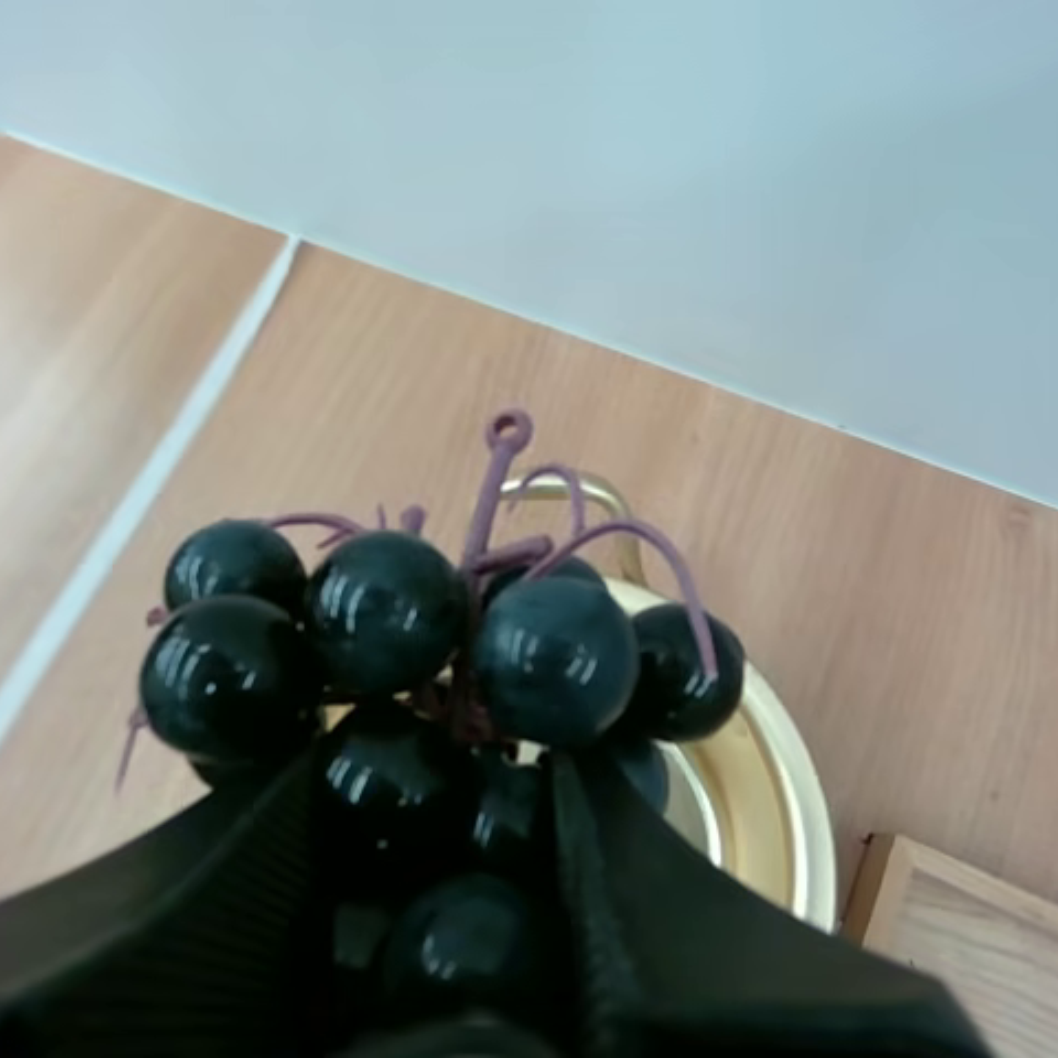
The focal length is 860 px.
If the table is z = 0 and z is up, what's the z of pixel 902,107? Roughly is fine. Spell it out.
six inches

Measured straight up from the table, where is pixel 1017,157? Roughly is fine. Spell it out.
six inches

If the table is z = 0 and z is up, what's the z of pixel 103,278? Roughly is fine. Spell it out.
zero inches

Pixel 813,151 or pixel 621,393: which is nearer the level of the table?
pixel 621,393

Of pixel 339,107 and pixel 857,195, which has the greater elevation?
pixel 857,195

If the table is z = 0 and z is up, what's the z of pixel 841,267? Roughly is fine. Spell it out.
four inches

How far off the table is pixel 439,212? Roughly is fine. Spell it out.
two inches

